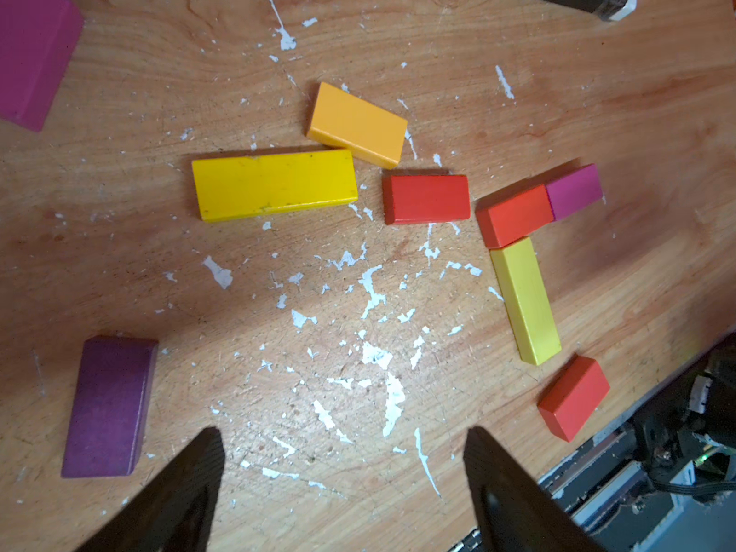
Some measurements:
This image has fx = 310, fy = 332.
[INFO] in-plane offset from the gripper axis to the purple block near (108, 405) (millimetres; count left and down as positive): 111, 33
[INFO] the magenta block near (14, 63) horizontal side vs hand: left
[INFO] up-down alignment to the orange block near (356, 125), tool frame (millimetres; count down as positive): -75
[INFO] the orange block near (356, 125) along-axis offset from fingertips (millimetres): 143
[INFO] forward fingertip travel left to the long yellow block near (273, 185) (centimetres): 11.2
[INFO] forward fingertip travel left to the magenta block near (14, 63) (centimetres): 9.9
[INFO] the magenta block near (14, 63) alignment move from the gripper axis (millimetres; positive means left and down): 146, -102
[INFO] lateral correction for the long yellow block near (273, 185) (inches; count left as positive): 1.5
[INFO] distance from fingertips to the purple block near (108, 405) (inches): 4.8
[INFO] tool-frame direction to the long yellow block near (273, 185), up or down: up
